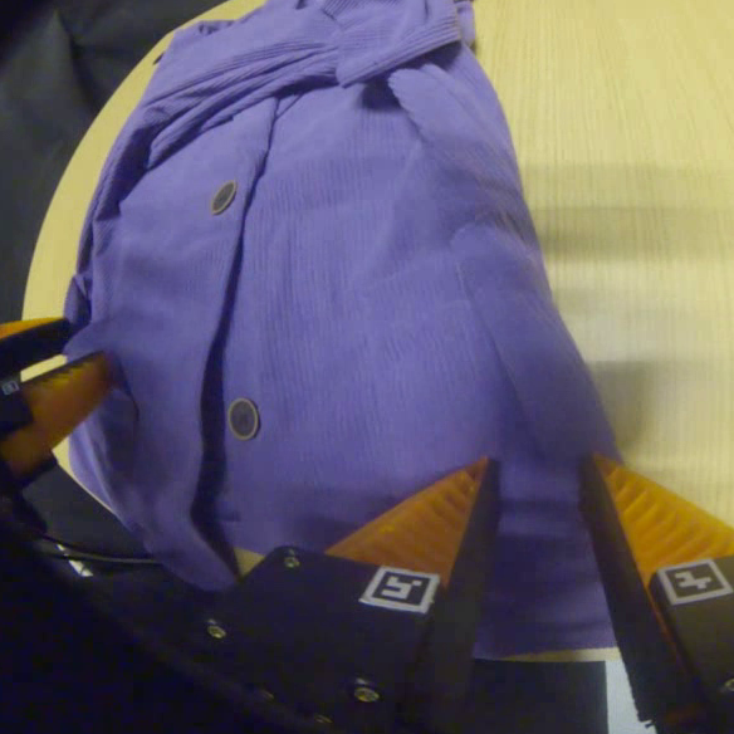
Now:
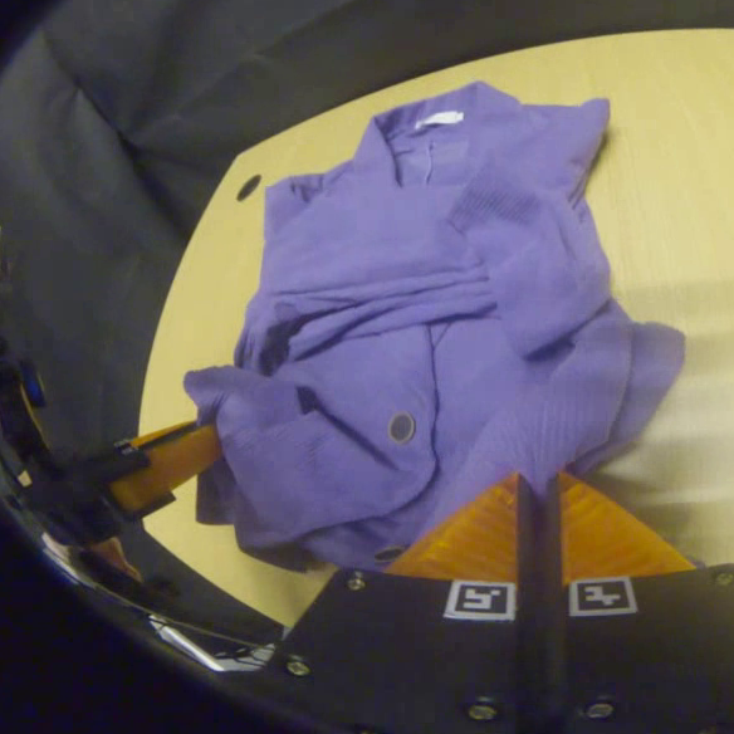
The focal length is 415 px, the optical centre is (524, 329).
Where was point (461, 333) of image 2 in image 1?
[307, 101]
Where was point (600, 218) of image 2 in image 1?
[478, 22]
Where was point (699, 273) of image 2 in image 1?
[570, 57]
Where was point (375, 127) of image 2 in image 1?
out of view
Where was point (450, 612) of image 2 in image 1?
on the gripper
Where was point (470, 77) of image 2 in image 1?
out of view
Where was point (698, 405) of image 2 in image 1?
[548, 159]
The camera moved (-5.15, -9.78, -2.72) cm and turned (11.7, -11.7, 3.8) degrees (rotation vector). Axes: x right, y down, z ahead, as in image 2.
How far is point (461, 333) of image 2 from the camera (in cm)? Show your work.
In image 1: (307, 101)
Lens distortion: too large to triangulate
Depth ≈ 24.9 cm
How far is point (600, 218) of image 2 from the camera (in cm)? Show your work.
In image 1: (478, 22)
Lens distortion: too large to triangulate
Depth ≈ 28.1 cm
